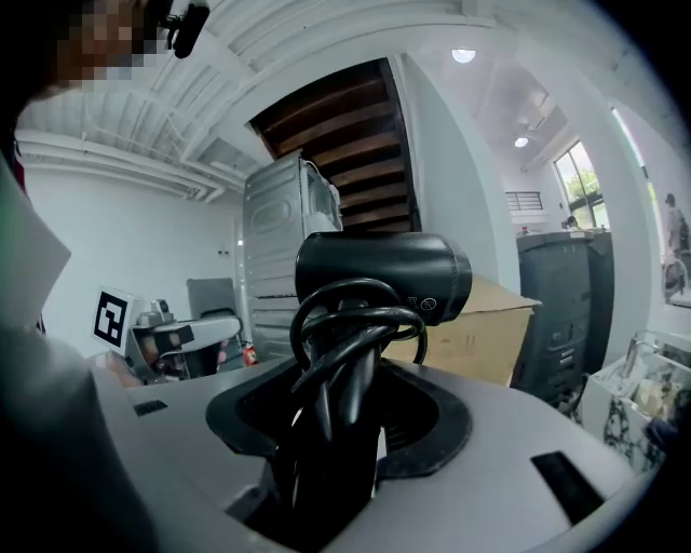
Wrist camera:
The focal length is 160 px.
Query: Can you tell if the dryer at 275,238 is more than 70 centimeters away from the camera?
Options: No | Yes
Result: Yes
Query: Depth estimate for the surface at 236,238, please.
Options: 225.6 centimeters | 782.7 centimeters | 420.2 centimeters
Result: 225.6 centimeters
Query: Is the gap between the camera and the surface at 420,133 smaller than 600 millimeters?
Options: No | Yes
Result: No
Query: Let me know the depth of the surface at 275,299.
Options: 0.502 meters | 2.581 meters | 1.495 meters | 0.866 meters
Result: 0.866 meters
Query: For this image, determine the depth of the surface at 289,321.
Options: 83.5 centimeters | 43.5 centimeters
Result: 83.5 centimeters
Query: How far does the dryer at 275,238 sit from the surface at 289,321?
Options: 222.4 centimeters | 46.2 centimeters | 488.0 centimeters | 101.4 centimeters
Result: 46.2 centimeters
